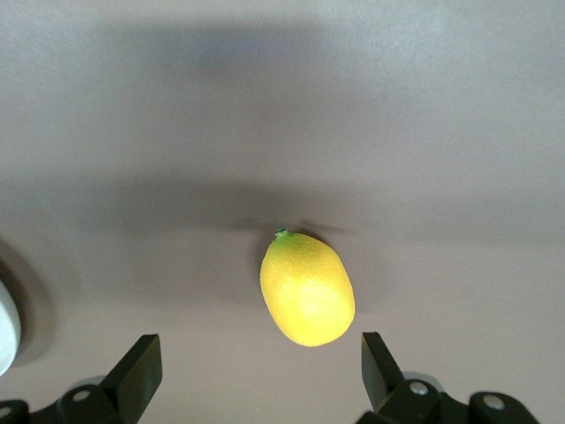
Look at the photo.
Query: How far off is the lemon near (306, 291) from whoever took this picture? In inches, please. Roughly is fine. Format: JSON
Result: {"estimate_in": 9}
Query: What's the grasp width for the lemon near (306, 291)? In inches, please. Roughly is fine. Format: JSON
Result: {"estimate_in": 2}
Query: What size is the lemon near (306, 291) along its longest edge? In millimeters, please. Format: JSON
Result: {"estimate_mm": 83}
